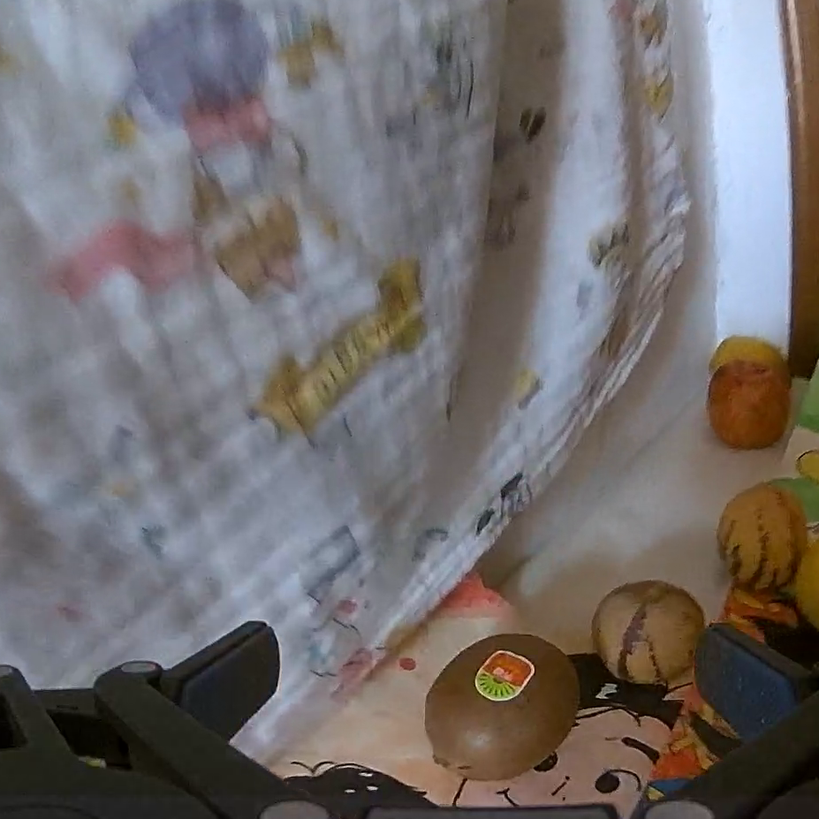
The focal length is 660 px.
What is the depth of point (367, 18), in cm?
16.0
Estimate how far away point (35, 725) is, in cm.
6.7
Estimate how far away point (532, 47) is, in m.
0.26
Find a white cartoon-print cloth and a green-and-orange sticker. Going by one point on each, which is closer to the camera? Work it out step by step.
White cartoon-print cloth: at (228, 224), depth: about 14.9 cm
Green-and-orange sticker: at (504, 675), depth: about 22.7 cm
Compare the depths: 14.9 < 22.7
Closer: white cartoon-print cloth
